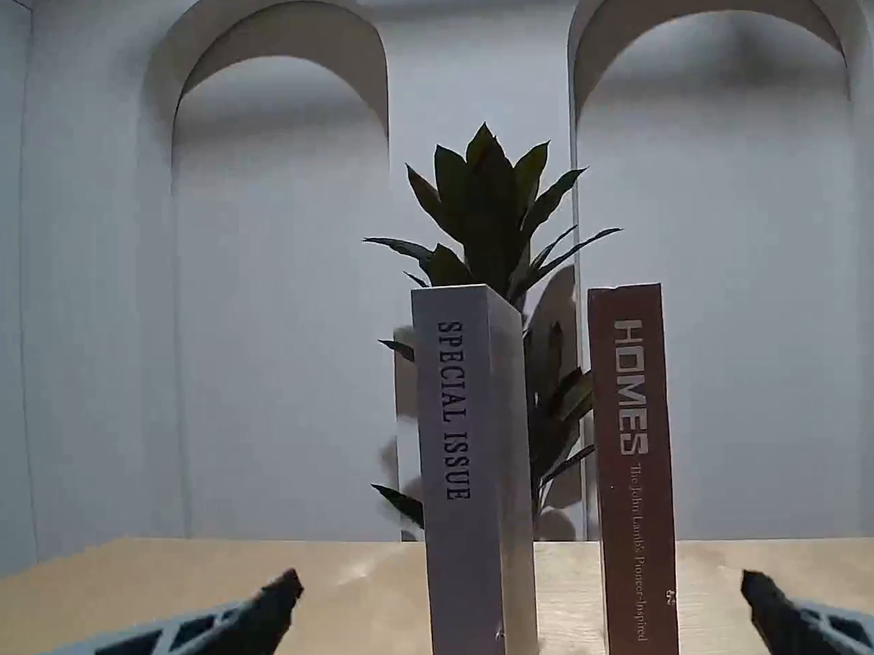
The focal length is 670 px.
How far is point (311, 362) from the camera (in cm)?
200.6
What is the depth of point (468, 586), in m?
0.35
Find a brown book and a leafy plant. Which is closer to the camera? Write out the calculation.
Brown book: at (636, 508), depth ≈ 37.3 cm
Leafy plant: at (489, 200), depth ≈ 144.0 cm
Compare the depths: 37.3 < 144.0
Closer to the camera: brown book
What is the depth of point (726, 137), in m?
1.85
